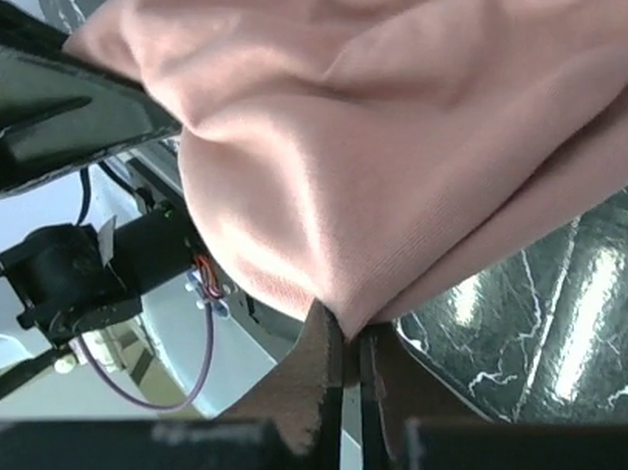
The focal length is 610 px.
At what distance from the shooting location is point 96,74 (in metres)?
0.231

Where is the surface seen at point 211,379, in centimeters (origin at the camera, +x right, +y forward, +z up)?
(-13.2, 79.5, -18.7)

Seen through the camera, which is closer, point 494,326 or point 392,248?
point 392,248

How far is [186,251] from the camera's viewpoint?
21.21 inches

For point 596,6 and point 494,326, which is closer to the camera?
point 596,6

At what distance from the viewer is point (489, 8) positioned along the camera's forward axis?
162 millimetres

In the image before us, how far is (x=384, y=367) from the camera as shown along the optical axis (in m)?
0.099

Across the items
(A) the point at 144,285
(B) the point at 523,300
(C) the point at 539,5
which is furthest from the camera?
(A) the point at 144,285

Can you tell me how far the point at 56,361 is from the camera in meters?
1.451

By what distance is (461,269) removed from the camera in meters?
0.145

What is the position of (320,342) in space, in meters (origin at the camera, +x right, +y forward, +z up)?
(0.001, 0.113, -0.020)

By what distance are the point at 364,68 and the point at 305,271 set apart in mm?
63

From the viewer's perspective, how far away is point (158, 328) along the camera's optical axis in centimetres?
94.0

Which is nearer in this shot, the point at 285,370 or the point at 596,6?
the point at 285,370

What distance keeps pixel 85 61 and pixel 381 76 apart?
12.4 centimetres

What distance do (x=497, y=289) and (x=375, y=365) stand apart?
6.75 inches

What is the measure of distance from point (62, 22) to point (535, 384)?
53.6 cm

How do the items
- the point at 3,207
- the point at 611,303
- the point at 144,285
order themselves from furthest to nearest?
the point at 3,207 > the point at 144,285 > the point at 611,303

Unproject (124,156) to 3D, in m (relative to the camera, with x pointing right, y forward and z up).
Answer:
(-0.186, 0.612, 0.077)

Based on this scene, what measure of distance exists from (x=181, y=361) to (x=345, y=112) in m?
0.809

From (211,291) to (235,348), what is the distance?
3.36 inches

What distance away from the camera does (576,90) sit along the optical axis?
14.0cm

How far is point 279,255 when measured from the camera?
15.2cm
